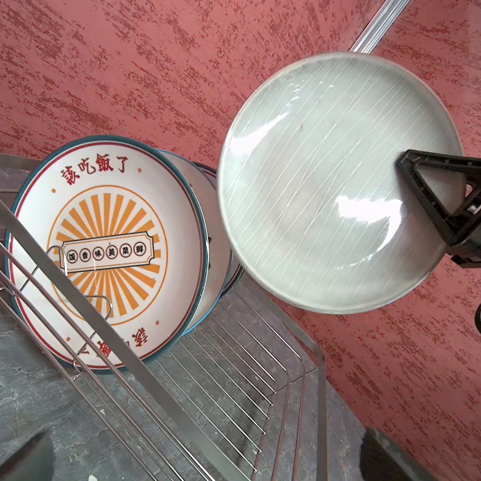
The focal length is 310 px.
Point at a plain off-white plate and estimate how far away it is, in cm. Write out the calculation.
Position in the image: (334, 239)
Edges: (219, 161), (412, 196)
Size in the image = √((412 − 219)² + (196 − 161)²) = 196 px
Actual size ≈ 17.0 cm
Depth = focal length × actual size / size in the image = 310 × 17.0 / 196 = 26.9 cm
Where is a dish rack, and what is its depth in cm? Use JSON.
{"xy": [215, 414], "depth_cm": 39.5}
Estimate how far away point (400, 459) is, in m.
0.078
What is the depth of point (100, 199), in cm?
29.5
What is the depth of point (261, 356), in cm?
58.7
